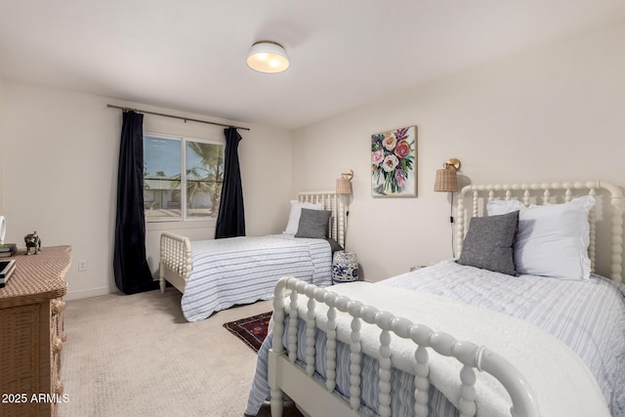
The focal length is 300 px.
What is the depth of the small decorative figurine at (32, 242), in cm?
185.9
